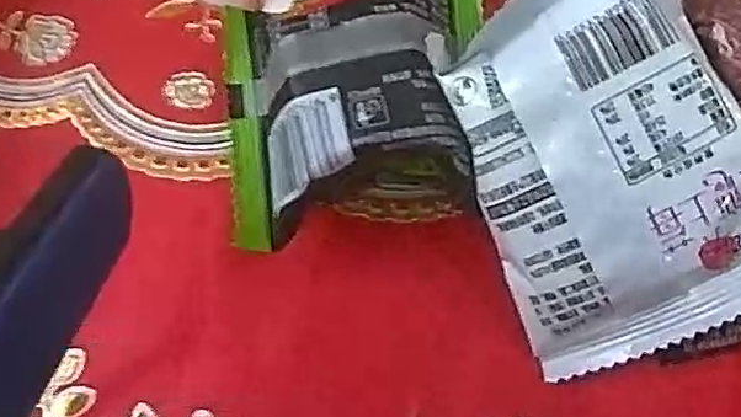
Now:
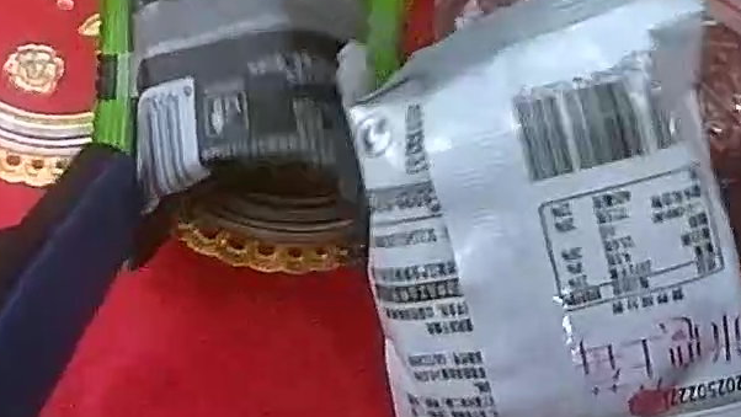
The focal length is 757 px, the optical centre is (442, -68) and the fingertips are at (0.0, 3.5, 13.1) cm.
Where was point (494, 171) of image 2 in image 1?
[556, 92]
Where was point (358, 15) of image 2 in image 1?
[448, 18]
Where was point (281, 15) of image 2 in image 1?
[404, 42]
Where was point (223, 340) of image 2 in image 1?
[379, 288]
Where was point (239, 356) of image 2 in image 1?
[392, 299]
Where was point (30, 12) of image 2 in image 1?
[178, 48]
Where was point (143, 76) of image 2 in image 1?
[285, 92]
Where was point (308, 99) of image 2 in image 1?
[432, 100]
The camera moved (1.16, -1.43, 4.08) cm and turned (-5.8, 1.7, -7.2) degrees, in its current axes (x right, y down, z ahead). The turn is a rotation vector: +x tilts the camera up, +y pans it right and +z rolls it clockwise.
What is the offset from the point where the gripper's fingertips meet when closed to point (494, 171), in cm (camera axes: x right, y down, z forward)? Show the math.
Same point in image 1: (556, 92)
Lens distortion: small
Corrected for the turn = (556, 92) rotated by (5.8, -1.7, 7.2) degrees = (516, 24)
Disparity in y = 24 − 171 = -147 px
Pixels from centre = 24 − (-68) = 92 px
Depth = (focal length × move down − pixels from centre × move ahead) ÷ disparity = (757 × (-1.43) − 92 × 4.08) ÷ (-147) = (-1082.51 − 375.36) ÷ (-147) = -1457.87 ÷ (-147) = 9.9 cm
Right of the camera ≈ 0.7 cm
Down from the camera ≈ 3.3 cm
From the fingertips = (right, down, depth) − fingertips = (0.7, 3.3, 9.9) − (0.0, 3.5, 13.1) = (0.7, -0.2, -3.2) cm
Is that point where the fingertips would close? maybe
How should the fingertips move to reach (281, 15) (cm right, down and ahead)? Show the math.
Same point in image 1: (404, 42)
Lens distortion: small
Corrected for the turn = (404, 42) rotated by (5.8, -1.7, 7.2) degrees = (373, -42)
Disparity in x = 373 − 281 = 92 px
Pixels from centre = 373 − 442 = -69 px
Depth = (focal length × move right − pixels from centre × move ahead) ÷ disparity = (757 × 1.16 − (-69) × 4.08) ÷ 92 = (878.12 − (-281.52)) ÷ 92 = 1159.64 ÷ 92 = 12.6 cm
Right of the camera = (x − centre x) × depth ÷ focal length = (281 − 442) × 12.6 ÷ 757 = -2.7 cm
Down from the camera = (y − centre y) × depth ÷ focal length = (15 − (-68)) × 12.6 ÷ 757 = 1.4 cm
From the fingertips = (right, down, depth) − fingertips = (-2.7, 1.4, 12.6) − (0.0, 3.5, 13.1) = (-2.7, -2.1, -0.5) cm
Is that point where the fingertips would close? no
